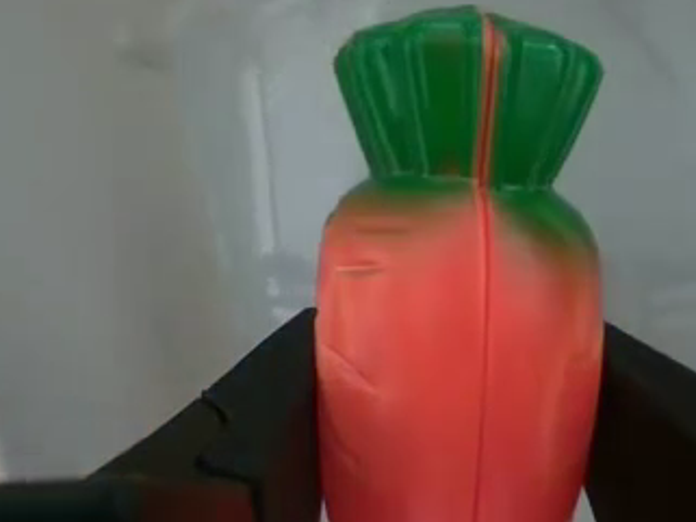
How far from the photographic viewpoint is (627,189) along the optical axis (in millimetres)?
151

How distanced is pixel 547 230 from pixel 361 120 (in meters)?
0.03

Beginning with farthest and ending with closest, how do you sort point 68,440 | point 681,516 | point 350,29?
point 68,440, point 350,29, point 681,516

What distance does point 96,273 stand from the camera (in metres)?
0.18

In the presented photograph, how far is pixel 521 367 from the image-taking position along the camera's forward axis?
3.09 inches

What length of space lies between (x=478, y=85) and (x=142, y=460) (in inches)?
2.14

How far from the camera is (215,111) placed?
0.17 metres

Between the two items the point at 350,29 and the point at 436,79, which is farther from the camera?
the point at 350,29

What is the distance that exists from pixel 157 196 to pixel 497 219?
111 mm

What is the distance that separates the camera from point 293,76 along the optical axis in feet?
0.53

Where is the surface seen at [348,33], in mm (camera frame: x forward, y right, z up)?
(160, 0, 52)

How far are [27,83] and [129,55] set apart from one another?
28mm

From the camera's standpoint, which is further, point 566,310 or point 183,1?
point 183,1

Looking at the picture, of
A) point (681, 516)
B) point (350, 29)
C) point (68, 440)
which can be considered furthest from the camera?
point (68, 440)

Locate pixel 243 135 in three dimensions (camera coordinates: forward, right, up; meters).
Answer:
(0.165, -0.024, 0.030)

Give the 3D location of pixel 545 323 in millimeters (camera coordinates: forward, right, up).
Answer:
(79, 23, -7)

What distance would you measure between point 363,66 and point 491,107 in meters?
0.02

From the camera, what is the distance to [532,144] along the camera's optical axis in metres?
0.08

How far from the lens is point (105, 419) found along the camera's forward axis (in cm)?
17.8

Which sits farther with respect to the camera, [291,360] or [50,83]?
[50,83]

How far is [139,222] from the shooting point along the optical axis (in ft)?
0.57

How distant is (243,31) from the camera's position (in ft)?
0.53

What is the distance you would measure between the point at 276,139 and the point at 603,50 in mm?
77
